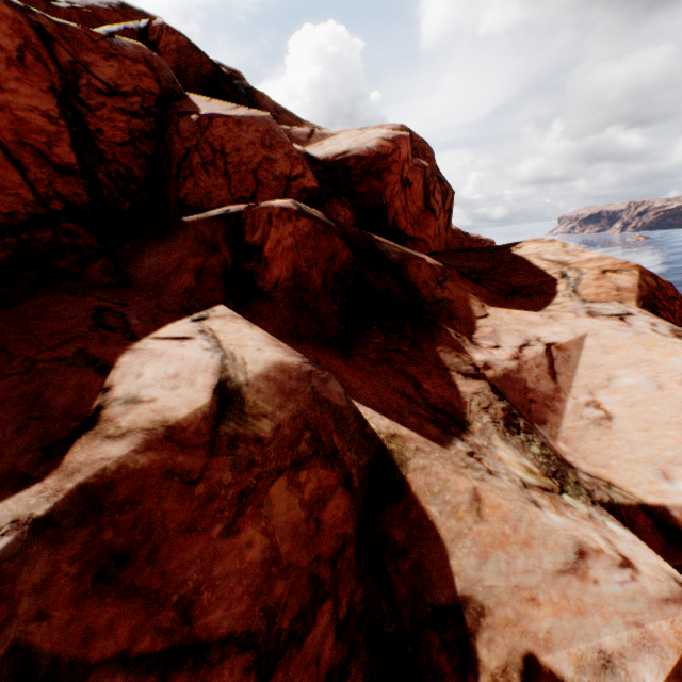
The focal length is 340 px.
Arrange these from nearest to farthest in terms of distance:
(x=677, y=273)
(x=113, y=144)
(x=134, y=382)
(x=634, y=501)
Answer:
1. (x=134, y=382)
2. (x=634, y=501)
3. (x=113, y=144)
4. (x=677, y=273)

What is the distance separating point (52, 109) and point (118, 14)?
15915mm

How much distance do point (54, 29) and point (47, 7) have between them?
11.8 m

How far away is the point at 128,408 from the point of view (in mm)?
4066

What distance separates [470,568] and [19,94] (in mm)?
15385

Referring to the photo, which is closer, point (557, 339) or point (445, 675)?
point (445, 675)

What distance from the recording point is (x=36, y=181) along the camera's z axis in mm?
10000

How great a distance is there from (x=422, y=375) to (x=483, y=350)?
244cm

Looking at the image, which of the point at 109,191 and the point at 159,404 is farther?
the point at 109,191

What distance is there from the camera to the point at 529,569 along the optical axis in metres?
4.39

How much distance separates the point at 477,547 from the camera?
15.1 ft

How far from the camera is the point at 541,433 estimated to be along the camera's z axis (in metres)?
7.61

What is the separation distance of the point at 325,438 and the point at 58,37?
1518cm

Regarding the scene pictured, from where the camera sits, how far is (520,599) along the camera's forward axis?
4219 millimetres

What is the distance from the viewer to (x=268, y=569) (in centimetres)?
385

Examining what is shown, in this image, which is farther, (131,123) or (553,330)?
(131,123)

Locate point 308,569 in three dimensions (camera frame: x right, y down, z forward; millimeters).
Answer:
(-386, 2715, 4051)

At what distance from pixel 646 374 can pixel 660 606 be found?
623 cm

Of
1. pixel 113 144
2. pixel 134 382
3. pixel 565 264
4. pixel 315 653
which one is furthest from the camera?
pixel 565 264

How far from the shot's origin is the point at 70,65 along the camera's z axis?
1072 centimetres

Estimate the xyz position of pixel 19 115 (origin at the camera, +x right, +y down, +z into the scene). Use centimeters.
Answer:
(-902, -633, 957)

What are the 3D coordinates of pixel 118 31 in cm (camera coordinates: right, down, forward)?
(-1060, -1477, 1627)

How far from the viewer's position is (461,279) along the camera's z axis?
12641 mm
